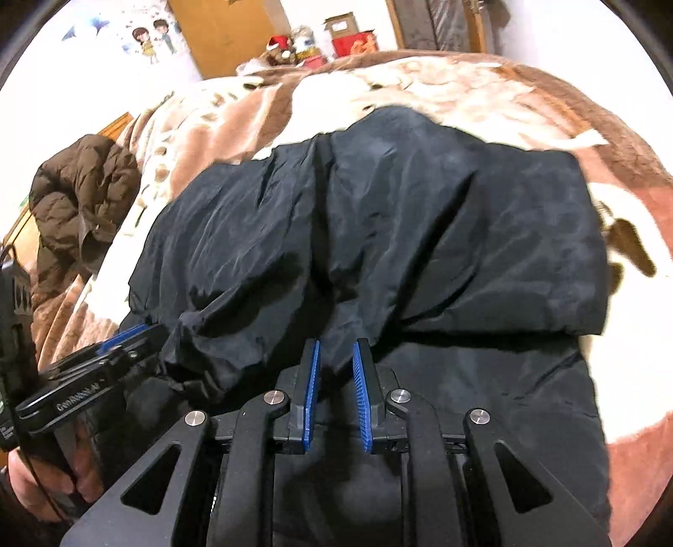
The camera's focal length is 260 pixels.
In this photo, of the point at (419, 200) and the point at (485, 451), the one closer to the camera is the point at (485, 451).
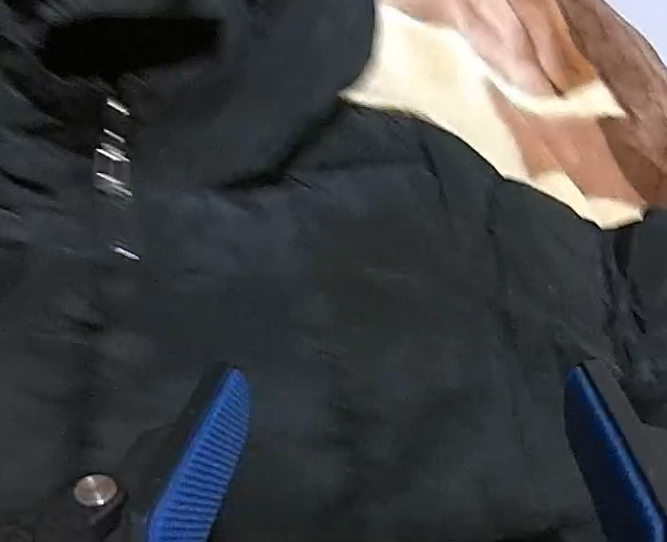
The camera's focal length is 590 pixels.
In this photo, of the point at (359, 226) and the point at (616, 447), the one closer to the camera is the point at (616, 447).
